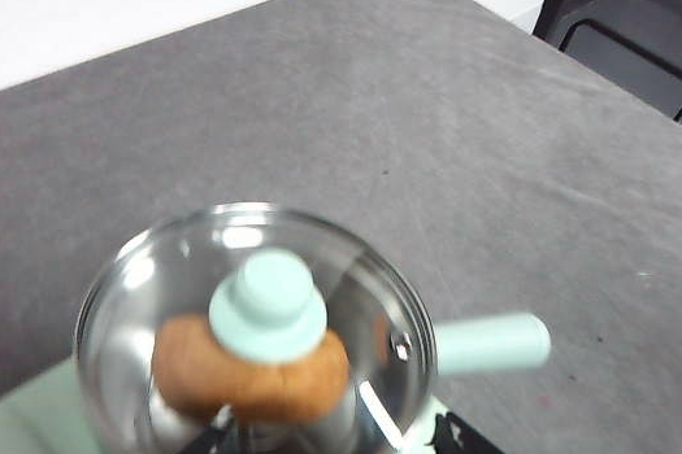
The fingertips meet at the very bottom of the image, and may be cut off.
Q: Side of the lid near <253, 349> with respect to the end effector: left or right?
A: Left!
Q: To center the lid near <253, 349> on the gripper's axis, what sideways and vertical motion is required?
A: Move 3.5 cm left and 3.4 cm down.
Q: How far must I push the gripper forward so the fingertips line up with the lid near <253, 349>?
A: Around 11.0 cm forward.
